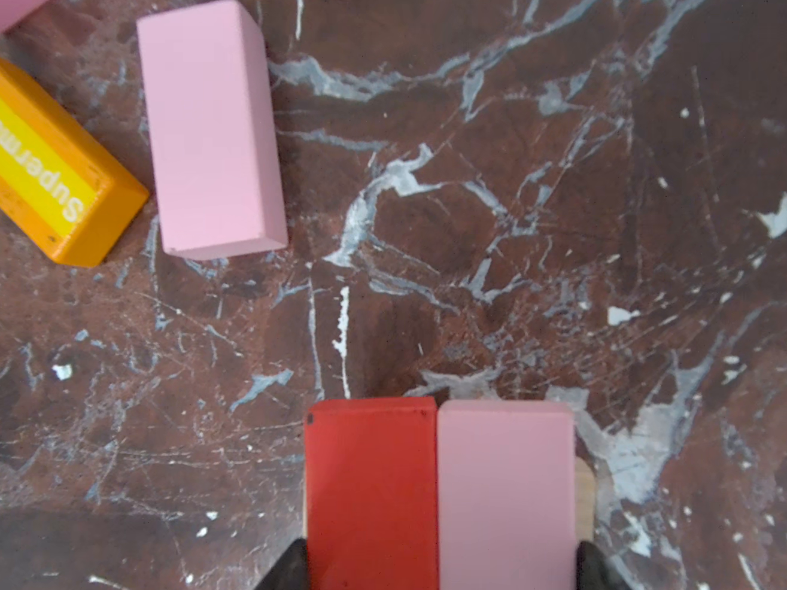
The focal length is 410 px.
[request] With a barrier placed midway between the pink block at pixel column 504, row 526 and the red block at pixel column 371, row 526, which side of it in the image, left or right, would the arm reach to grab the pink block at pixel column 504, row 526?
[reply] right
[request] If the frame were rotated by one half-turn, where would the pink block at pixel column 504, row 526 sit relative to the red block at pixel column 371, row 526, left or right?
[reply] left
